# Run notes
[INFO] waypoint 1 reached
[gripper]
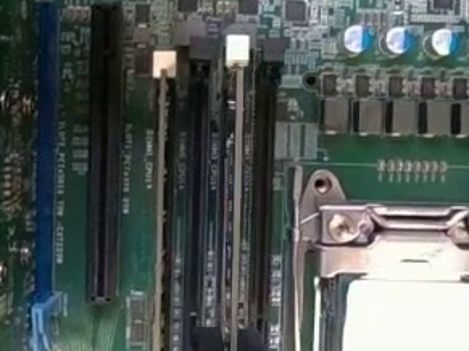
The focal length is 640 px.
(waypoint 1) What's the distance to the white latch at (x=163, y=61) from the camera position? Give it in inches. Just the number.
7
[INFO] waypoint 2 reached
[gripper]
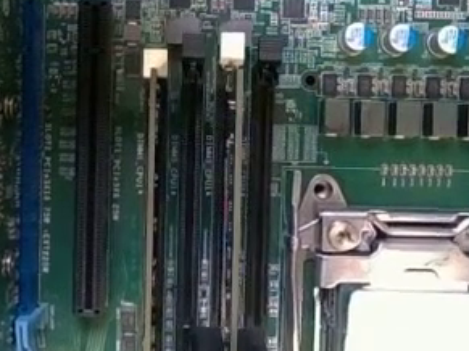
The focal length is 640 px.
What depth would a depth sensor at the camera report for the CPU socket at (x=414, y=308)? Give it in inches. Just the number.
7
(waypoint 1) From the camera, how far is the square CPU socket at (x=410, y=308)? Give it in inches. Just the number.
8
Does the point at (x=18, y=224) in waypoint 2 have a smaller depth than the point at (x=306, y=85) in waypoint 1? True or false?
true
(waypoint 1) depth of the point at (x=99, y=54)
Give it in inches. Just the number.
7
